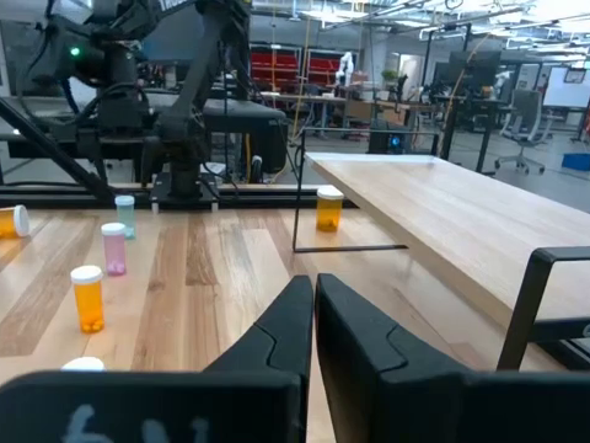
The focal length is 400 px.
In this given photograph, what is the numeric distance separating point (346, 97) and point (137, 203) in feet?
11.409

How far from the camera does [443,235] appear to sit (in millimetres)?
284

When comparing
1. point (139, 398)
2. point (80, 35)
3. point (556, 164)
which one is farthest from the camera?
point (556, 164)

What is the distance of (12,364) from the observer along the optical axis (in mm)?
325

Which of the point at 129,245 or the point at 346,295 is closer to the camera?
the point at 346,295

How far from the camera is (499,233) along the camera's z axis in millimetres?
298

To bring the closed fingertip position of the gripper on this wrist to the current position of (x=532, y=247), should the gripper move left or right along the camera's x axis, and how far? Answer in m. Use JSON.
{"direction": "right", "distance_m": 0.154}

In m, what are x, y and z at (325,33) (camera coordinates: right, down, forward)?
(0.291, -1.831, 3.905)

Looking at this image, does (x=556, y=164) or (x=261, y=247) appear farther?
(x=556, y=164)

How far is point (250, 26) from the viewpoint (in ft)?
2.483

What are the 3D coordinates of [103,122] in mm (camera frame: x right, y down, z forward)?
(-268, -138, 544)

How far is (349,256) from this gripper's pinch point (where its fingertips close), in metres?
0.490

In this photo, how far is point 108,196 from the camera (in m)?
0.695

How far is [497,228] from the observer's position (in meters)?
0.307

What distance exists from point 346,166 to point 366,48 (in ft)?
12.938

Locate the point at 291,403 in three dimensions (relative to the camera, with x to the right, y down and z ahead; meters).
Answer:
(0.000, 0.016, 0.036)

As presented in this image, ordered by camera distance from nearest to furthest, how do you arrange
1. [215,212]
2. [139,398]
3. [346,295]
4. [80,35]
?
1. [139,398]
2. [346,295]
3. [80,35]
4. [215,212]

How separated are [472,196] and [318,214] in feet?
1.053

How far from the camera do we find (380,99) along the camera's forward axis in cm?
396.5

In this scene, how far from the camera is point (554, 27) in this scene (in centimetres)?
405.7

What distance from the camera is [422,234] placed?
28.4cm

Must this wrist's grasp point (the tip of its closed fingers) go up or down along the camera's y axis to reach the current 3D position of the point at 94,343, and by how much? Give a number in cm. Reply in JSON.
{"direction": "down", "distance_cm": 9.5}

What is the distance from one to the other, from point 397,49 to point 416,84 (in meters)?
0.400

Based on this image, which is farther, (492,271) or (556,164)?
(556,164)

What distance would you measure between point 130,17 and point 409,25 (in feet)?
13.227

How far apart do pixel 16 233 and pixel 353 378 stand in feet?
2.070

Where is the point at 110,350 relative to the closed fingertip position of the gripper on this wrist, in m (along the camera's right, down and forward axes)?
(-0.175, 0.099, 0.246)
